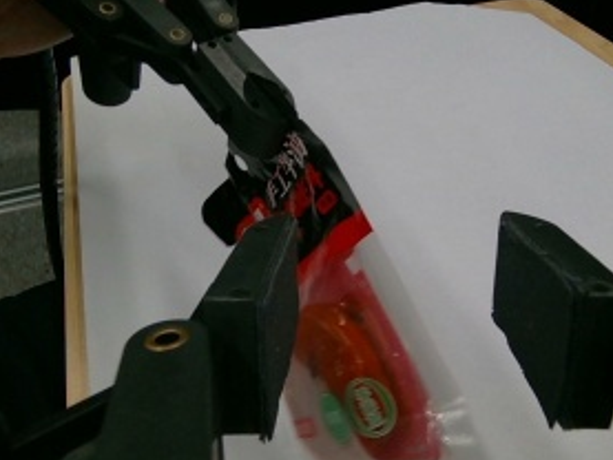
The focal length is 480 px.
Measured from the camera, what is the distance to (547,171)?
1.158 feet

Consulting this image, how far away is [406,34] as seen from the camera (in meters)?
0.507

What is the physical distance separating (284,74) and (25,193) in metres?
1.134

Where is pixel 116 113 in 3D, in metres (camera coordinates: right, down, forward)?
(-0.158, -0.098, 0.419)

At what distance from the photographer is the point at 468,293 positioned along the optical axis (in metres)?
0.284

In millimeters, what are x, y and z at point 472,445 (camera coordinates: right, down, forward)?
(80, 104, 226)

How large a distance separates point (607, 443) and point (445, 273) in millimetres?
122

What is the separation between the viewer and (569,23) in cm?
55.8

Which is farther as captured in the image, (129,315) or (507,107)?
(507,107)

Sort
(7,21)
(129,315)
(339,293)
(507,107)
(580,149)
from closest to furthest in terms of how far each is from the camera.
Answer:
(339,293) → (7,21) → (129,315) → (580,149) → (507,107)

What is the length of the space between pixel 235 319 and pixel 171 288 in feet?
0.780

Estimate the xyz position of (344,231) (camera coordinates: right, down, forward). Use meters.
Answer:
(0.012, 0.000, 0.149)

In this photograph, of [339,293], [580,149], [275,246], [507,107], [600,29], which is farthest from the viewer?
[600,29]

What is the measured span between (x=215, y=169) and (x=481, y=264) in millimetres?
203

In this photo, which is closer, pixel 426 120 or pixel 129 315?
pixel 129 315

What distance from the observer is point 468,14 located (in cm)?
53.8

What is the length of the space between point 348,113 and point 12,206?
1194mm

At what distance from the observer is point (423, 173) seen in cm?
35.7

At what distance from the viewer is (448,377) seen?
250 millimetres

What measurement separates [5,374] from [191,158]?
0.619 feet

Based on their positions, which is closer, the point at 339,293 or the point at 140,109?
the point at 339,293

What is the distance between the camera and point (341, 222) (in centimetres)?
14.9

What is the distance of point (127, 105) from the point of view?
0.427 meters
